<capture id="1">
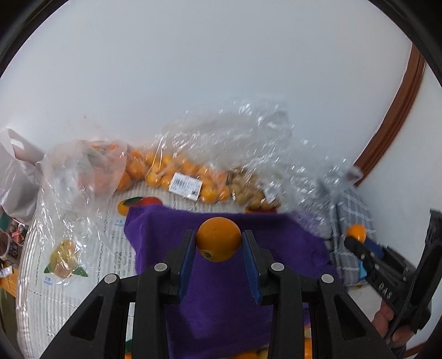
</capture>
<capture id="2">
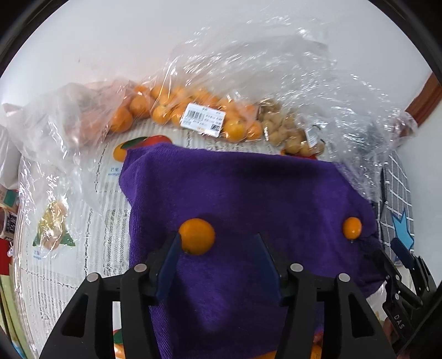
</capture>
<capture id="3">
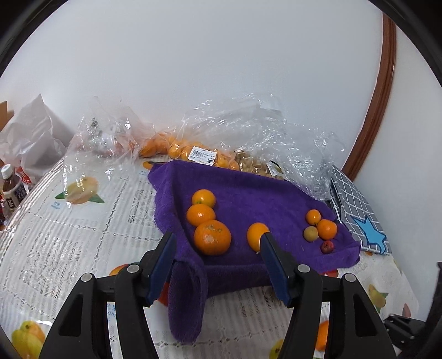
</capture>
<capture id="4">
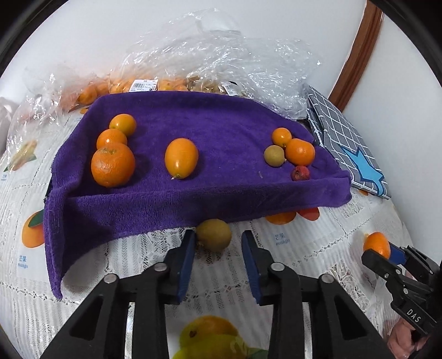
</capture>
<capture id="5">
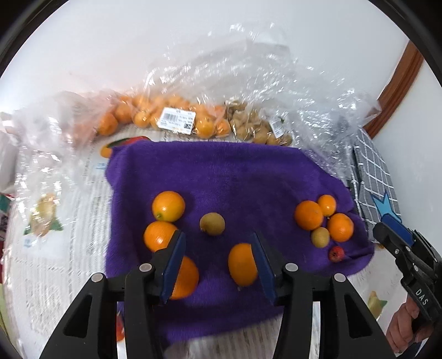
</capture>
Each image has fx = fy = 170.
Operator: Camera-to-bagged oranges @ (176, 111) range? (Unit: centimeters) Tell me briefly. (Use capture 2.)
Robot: About 22.0 cm.
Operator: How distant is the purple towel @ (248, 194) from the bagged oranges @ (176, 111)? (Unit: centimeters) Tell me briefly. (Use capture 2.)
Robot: roughly 15.3 cm
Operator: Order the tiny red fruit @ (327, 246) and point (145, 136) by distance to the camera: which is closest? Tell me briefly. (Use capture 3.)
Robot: the tiny red fruit @ (327, 246)
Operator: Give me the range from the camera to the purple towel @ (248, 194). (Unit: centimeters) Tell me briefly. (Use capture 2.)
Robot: 19.7 cm.
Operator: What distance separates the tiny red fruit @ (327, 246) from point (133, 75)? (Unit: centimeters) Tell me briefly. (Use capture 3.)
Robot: Roughly 55.7 cm.
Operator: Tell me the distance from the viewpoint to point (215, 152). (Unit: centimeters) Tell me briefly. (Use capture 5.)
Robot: Depth: 22.1 cm.
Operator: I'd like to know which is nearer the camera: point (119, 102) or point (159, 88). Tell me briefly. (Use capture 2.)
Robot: Closer: point (119, 102)
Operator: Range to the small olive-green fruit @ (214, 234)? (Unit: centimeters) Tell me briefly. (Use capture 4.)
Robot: About 10.9 cm.
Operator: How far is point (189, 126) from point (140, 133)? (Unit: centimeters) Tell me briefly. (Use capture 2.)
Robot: Roughly 7.5 cm.
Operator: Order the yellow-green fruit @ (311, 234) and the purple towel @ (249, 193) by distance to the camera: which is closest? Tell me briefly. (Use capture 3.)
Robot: It's the yellow-green fruit.
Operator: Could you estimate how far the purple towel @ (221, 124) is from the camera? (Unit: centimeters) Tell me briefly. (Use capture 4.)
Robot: About 24.1 cm from the camera.
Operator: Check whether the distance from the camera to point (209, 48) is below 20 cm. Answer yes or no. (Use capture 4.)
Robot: No.
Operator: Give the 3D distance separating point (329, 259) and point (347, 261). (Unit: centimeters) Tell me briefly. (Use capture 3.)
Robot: It comes to 7.8 cm.
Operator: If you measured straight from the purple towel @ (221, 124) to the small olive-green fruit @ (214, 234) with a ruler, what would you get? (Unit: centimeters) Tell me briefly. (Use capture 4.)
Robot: It comes to 18.3 cm.
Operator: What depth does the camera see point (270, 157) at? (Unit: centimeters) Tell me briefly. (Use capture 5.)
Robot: 24.5 cm, roughly.
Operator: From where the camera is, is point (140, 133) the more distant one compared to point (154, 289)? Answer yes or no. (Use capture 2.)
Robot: Yes.
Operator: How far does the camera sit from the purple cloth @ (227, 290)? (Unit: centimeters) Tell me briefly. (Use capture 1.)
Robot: 21.0 cm from the camera.
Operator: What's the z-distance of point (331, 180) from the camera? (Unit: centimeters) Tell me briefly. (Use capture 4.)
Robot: 15.5 cm from the camera.
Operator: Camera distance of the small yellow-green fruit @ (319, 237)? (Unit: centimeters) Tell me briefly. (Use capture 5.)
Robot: Estimated at 18.4 cm.
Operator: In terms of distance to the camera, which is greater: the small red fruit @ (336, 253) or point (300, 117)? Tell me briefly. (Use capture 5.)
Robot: My answer is point (300, 117).
